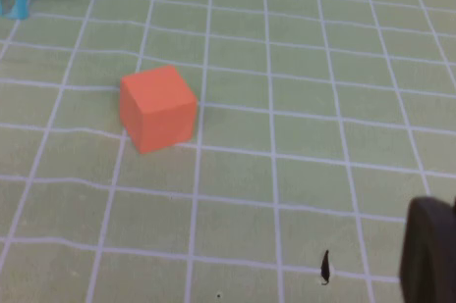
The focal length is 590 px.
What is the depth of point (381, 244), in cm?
33.5
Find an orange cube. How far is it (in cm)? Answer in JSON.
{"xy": [157, 108], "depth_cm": 34.5}
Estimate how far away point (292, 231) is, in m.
0.33
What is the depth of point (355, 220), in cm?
34.7
